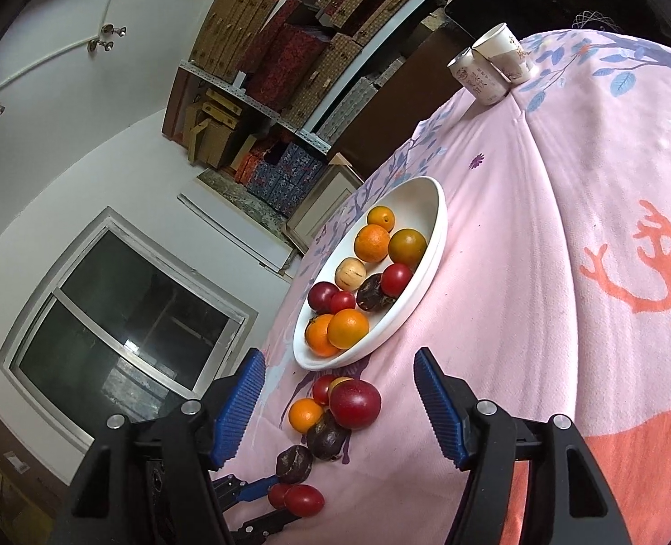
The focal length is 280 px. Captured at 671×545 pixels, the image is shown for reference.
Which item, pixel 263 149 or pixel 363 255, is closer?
pixel 363 255

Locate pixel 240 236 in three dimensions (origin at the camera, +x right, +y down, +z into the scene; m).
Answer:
(-0.584, -0.227, 1.643)

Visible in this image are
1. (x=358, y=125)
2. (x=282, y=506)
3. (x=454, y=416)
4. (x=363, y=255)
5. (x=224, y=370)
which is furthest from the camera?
(x=224, y=370)

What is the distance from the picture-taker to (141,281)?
1.305 m

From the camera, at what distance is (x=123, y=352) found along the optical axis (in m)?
1.079

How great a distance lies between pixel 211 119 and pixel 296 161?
25.53 inches

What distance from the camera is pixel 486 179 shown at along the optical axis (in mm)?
242

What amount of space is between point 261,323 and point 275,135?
47.79 inches

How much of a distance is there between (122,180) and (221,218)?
768 millimetres

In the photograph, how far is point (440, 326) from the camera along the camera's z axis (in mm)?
195

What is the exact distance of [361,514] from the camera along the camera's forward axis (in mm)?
128

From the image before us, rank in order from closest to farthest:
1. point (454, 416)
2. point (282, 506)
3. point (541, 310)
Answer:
point (454, 416) < point (541, 310) < point (282, 506)

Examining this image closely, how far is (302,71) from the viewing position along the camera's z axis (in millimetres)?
996

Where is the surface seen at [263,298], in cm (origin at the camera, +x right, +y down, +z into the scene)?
(-42.0, 14.7, 158.4)

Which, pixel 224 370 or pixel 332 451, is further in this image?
pixel 224 370

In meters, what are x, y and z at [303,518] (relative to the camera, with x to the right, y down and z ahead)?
(-0.028, 0.204, 0.164)

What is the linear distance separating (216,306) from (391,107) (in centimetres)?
138.8

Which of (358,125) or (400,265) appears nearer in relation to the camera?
(400,265)

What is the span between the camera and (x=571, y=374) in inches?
3.34

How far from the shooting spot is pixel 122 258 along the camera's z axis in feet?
4.185

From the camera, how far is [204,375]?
1.297 m

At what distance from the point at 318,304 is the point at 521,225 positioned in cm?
23.9

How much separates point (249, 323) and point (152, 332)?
1.865 ft
